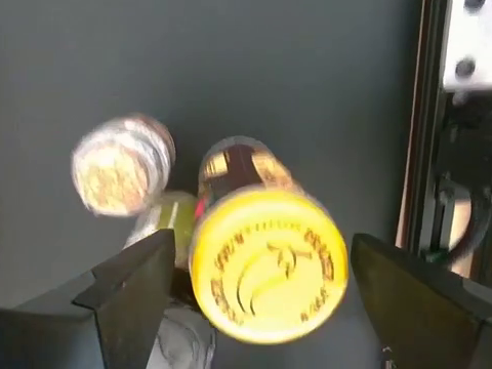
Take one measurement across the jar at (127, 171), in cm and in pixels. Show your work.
True size ≈ 4.0 cm
Endpoints: (104, 124), (145, 206)
Apparent size = √((145 − 104)² + (206 − 124)²) = 92 px
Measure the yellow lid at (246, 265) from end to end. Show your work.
True size ≈ 4.7 cm
Endpoints: (191, 265), (346, 265)
Apparent size = 346 − 191 = 155 px
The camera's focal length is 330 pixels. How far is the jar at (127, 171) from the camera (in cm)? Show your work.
Distance = focal length × true size / apparent size = 330 × 4.0 / 92 = 14.3 cm
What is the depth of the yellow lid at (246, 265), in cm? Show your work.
Distance = focal length × true size / apparent size = 330 × 4.7 / 155 = 10.0 cm
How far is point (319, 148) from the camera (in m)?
0.200
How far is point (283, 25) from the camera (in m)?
0.178
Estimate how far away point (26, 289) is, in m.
0.217
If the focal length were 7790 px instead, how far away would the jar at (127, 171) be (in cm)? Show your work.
Distance = focal length × true size / apparent size = 7790 × 4.0 / 92 = 338.7 cm
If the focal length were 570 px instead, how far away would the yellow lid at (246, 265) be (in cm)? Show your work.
Distance = focal length × true size / apparent size = 570 × 4.7 / 155 = 17.3 cm
